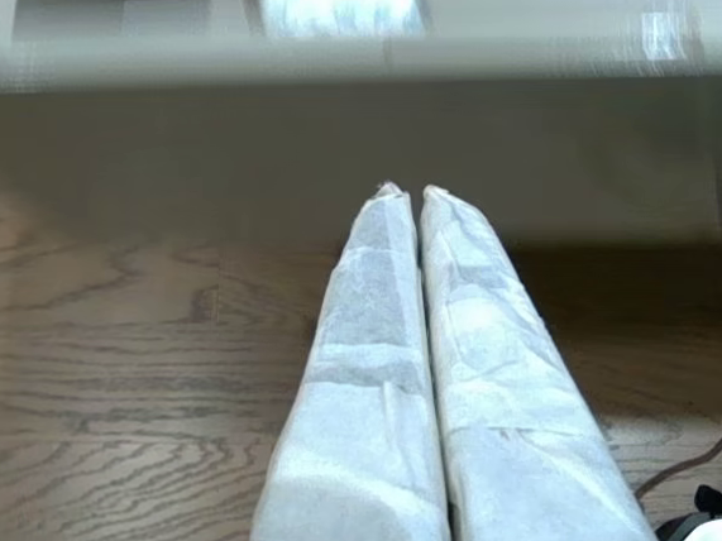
Distance between the point at (24,464) and the point at (87,508) please
A: 89 millimetres
B: 129 millimetres
Answer:
A
From where this photo was taken, how far away is the point at (77,402)?
A: 1345 millimetres
B: 922 millimetres
Answer:
B
What's the distance from my viewpoint to the point at (24,464)?
A: 904 millimetres
B: 1372 millimetres
C: 2085 millimetres
D: 595 millimetres
Answer:
A
How much is the distance from the point at (77,402) to the point at (594,341)?
A: 1868 millimetres
B: 324 millimetres
C: 1042 millimetres
D: 581 millimetres
Answer:
D
Camera distance of the point at (670,261)?
A: 1330 millimetres
B: 942 millimetres
Answer:
B
